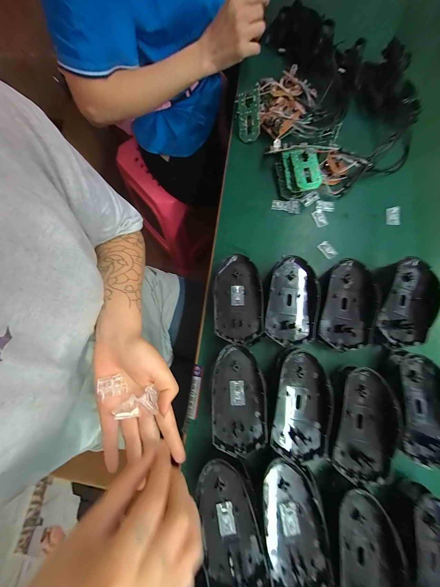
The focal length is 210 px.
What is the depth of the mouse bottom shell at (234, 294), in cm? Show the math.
Edges: (238, 254), (238, 344)
Actual size ≈ 11.7 cm
Size in pixels = 344 − 254 = 90 px
Distance from the camera = focal length × actual size ÷ size in pixels = 210 × 11.7 ÷ 90 = 27.3 cm
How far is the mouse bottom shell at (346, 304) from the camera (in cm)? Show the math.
Edges: (357, 260), (341, 351)
Actual size ≈ 11.5 cm
Size in pixels = √((357 − 341)² + (351 − 260)²) = 92 px
Distance from the camera = focal length × actual size ÷ size in pixels = 210 × 11.5 ÷ 92 = 26.2 cm
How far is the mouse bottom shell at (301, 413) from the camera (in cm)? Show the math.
Edges: (309, 352), (294, 461)
Actual size ≈ 12.6 cm
Size in pixels = √((309 − 294)² + (461 − 352)²) = 110 px
Distance from the camera = focal length × actual size ÷ size in pixels = 210 × 12.6 ÷ 110 = 24.1 cm
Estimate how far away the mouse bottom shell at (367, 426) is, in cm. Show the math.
Edges: (375, 370), (355, 484)
Actual size ≈ 12.7 cm
Size in pixels = √((375 − 355)² + (484 − 370)²) = 116 px
Distance from the camera = focal length × actual size ÷ size in pixels = 210 × 12.7 ÷ 116 = 23.0 cm
